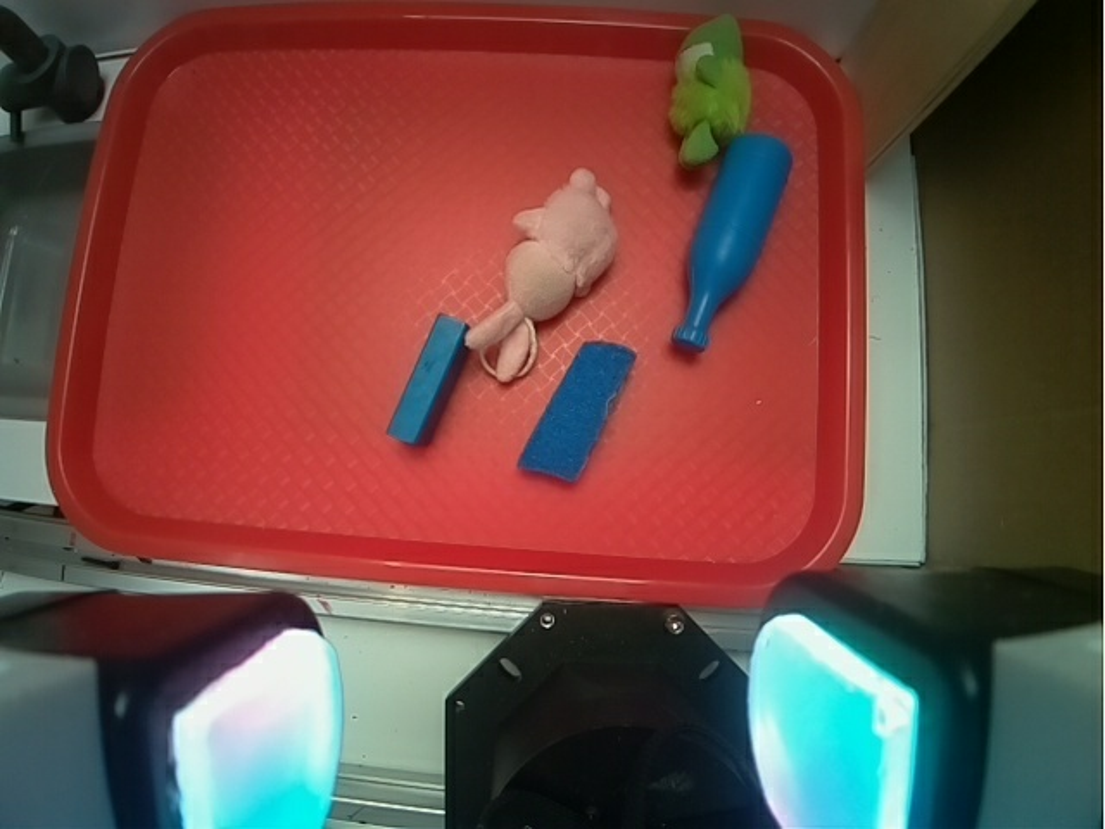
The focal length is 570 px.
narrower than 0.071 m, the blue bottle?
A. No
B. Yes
B
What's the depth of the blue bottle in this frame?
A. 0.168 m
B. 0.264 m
B
